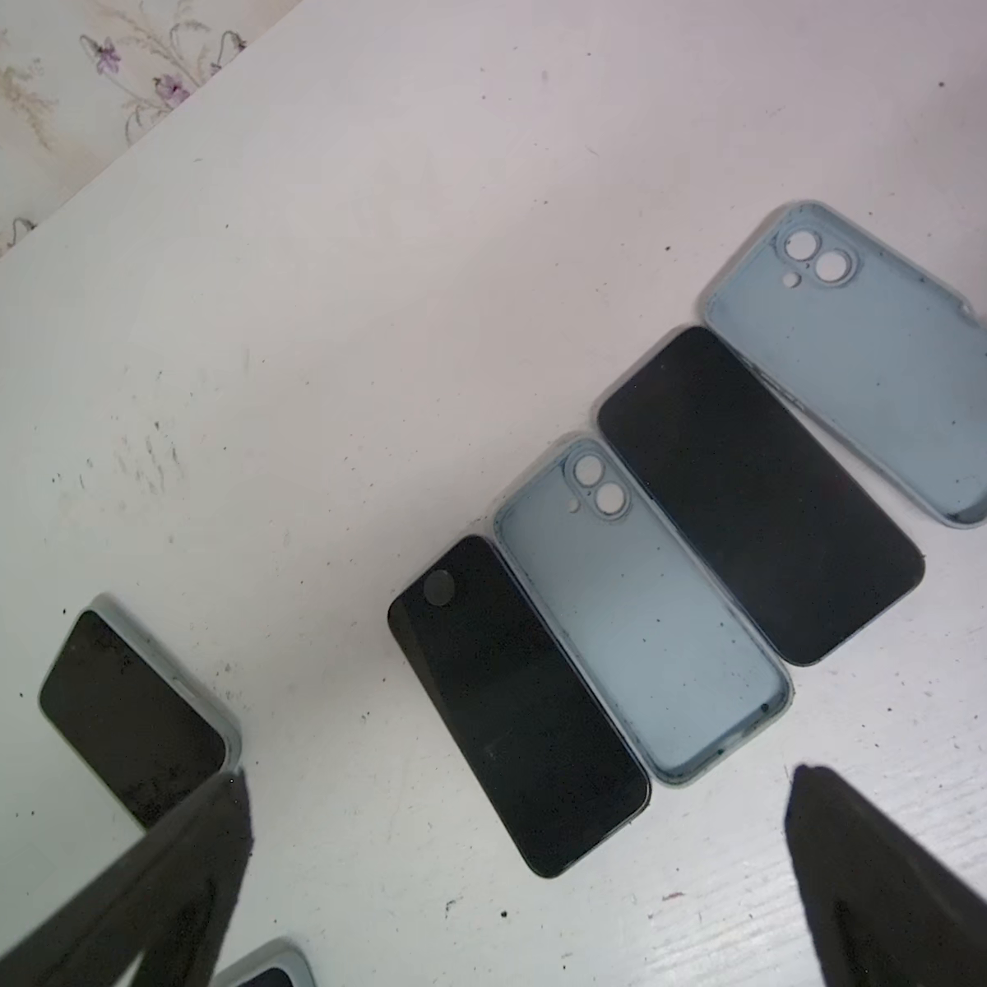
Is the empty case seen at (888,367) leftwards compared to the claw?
No.
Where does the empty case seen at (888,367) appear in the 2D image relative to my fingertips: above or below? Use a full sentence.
The empty case seen at (888,367) appears above the fingertips in the 2D image.
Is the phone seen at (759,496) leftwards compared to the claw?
No.
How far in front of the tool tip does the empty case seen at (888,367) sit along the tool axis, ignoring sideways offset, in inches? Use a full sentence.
Looking down the gripper's axis, the fingertips are behind the empty case seen at (888,367) by 7.4 inches.
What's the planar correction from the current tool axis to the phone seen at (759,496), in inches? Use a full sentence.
The sideways and vertical offset from the gripper's axis to the phone seen at (759,496) is 4.5 inches right and 1.2 inches down.
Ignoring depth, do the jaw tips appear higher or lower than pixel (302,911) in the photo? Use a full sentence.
In the photo, the jaw tips appear higher than pixel (302,911).
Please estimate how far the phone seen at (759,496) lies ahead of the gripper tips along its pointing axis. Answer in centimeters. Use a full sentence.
The remaining forward travel before the fingers are even with the phone seen at (759,496) is 16.5 centimeters.
